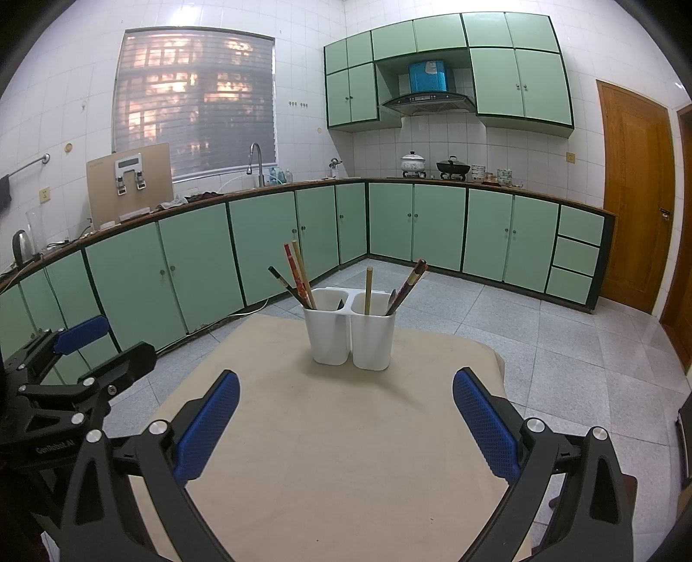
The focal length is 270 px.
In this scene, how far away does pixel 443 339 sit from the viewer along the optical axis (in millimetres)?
520

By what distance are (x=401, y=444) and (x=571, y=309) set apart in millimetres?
2013

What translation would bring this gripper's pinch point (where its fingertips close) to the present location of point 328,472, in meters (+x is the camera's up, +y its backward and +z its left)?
(-0.188, -0.150, 0.023)

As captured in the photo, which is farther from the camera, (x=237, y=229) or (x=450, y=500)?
(x=237, y=229)

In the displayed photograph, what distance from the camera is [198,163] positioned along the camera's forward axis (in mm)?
1579

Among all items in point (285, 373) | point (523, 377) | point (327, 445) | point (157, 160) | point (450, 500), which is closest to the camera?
point (450, 500)

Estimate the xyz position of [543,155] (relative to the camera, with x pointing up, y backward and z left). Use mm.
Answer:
(1208, -1593, -1720)

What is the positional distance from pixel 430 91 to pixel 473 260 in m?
1.46

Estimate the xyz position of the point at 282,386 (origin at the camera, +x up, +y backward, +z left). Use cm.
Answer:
(-15.7, -42.3, 10.8)

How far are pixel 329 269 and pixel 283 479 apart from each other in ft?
6.45

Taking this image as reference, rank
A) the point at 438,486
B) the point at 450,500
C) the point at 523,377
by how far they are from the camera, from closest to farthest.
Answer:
the point at 450,500 → the point at 438,486 → the point at 523,377

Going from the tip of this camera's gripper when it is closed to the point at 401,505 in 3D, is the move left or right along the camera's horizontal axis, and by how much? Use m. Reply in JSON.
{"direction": "right", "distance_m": 0.063}

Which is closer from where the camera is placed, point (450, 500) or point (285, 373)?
point (450, 500)

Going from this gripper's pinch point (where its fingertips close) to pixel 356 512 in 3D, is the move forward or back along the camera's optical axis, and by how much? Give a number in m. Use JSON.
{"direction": "forward", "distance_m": 0.097}

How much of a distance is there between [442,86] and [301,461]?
2.60 meters

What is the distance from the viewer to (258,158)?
189.6 cm

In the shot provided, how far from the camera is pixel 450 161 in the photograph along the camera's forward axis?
6.180ft

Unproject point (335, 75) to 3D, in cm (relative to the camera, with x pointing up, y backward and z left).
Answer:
(227.1, -206.3, 11.1)

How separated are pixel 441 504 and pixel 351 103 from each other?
285.5 cm

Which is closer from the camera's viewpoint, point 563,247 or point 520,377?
point 520,377

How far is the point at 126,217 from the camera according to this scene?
1.04 metres

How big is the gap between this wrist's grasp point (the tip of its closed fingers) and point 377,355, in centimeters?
31.5

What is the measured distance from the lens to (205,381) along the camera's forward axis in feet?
1.40

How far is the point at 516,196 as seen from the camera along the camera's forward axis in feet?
4.95

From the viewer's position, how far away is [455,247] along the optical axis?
2.00m

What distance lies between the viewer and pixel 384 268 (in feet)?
7.72

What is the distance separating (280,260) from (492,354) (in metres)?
1.53
